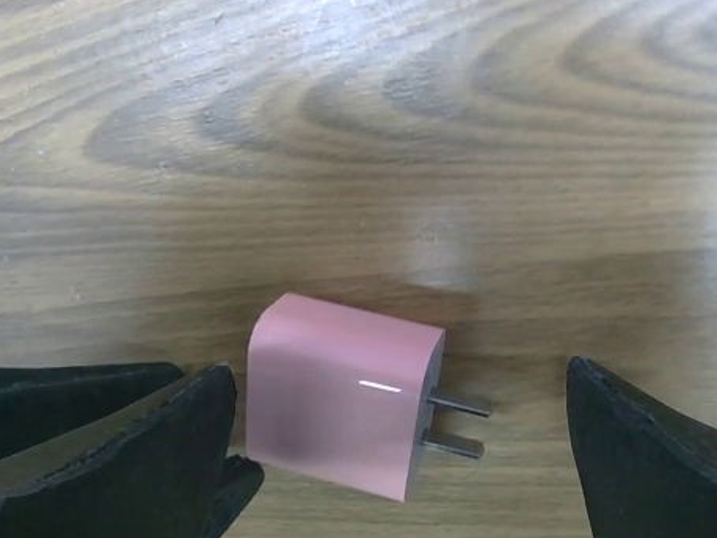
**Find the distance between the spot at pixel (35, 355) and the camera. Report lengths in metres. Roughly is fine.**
0.21

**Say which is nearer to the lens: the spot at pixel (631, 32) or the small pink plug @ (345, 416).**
spot at pixel (631, 32)

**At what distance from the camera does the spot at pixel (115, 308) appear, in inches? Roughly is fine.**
8

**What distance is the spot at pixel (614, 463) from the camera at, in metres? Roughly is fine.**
0.11

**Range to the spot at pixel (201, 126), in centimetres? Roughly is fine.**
16

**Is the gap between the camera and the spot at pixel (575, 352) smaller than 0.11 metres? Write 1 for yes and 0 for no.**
0

